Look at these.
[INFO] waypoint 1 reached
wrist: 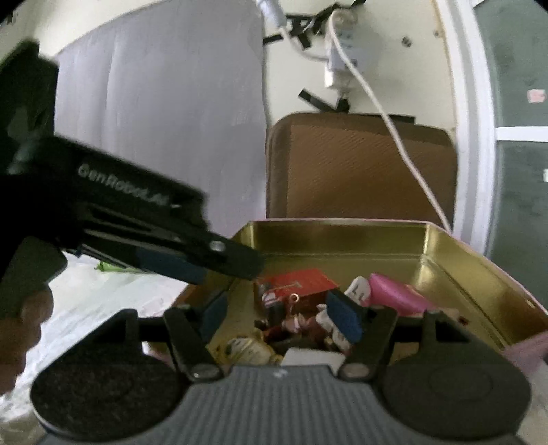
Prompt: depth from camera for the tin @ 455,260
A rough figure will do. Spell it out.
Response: Twenty-eight centimetres.

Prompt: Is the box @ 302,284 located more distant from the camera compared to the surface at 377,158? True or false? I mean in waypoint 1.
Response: False.

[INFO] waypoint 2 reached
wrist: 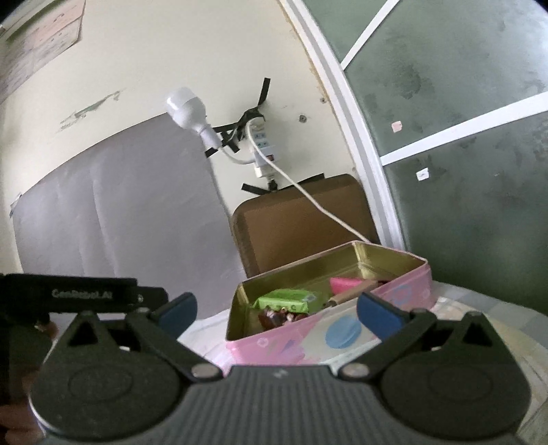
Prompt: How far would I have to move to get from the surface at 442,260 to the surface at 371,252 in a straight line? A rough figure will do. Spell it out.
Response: Sixteen centimetres.

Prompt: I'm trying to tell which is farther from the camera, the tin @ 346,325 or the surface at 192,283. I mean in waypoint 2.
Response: The surface at 192,283.

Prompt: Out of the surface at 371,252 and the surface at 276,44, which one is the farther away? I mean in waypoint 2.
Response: The surface at 276,44.

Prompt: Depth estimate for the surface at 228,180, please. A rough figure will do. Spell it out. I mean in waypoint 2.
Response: Sixty-three centimetres.

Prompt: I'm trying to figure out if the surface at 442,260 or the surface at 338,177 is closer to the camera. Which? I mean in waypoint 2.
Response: The surface at 442,260.

